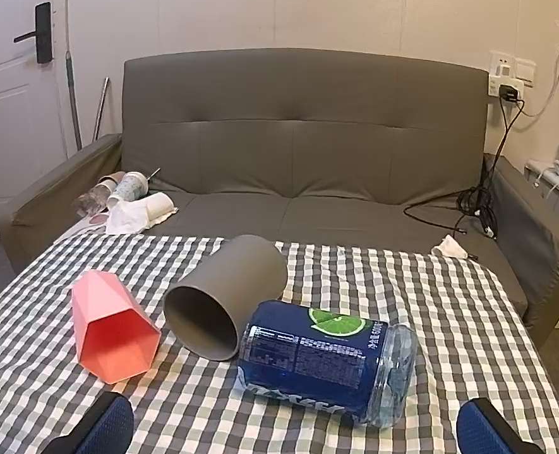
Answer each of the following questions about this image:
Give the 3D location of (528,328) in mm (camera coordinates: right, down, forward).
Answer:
(577, 215, 743)

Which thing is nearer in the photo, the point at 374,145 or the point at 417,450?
the point at 417,450

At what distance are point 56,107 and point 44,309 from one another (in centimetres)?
132.3

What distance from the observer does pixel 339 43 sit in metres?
1.134

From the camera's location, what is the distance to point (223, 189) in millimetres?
1225

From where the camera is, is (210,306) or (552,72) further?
(552,72)

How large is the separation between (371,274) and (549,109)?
117.9 cm

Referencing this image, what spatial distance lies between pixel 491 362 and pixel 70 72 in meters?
1.386

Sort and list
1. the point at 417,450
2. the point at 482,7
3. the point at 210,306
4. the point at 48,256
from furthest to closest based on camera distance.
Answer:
the point at 482,7 > the point at 48,256 > the point at 210,306 > the point at 417,450

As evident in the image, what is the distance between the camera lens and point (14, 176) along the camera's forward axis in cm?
150.6

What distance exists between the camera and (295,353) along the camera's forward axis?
23.0cm

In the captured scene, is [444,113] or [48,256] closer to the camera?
[48,256]

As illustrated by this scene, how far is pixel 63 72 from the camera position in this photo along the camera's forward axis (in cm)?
127.9

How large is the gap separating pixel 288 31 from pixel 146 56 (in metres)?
0.471

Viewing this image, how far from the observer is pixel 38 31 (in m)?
1.189

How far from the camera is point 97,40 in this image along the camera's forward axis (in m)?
1.213

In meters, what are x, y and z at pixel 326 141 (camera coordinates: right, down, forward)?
(0.137, -0.257, 1.140)

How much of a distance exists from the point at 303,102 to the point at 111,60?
2.410ft

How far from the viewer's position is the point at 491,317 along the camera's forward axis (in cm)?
34.3

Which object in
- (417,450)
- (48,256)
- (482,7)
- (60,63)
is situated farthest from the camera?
(60,63)

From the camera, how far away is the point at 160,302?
0.369 metres

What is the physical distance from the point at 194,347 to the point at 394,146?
0.963 m

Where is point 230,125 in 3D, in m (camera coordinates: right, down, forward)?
(-0.150, -0.313, 1.168)
